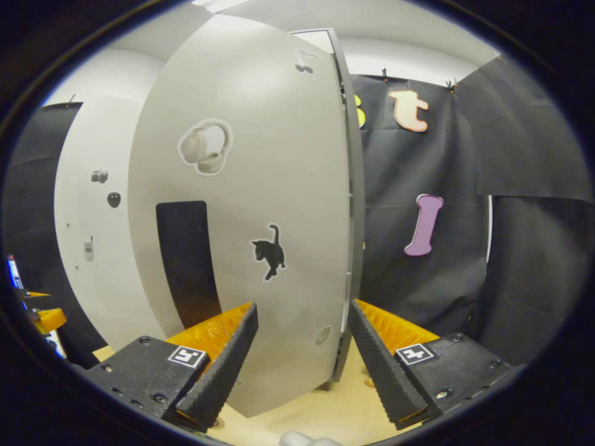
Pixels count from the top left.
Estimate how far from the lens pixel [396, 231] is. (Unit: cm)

72.4 cm.

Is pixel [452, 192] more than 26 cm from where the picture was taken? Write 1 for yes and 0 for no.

1

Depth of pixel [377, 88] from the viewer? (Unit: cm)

That's 68.5 cm.

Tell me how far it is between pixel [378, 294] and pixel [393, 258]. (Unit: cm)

Estimated: 19.6 cm.

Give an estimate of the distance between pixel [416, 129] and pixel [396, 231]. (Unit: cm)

Roughly 53.1 cm in a straight line.

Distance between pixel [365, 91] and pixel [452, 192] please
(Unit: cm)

65.0 cm

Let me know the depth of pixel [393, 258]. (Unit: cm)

Depth: 73.6 cm.

